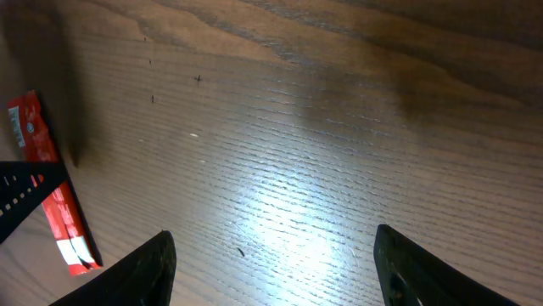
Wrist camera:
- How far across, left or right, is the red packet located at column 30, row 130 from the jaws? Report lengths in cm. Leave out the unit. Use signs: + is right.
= -19.3
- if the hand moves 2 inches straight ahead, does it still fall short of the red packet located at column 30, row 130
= yes
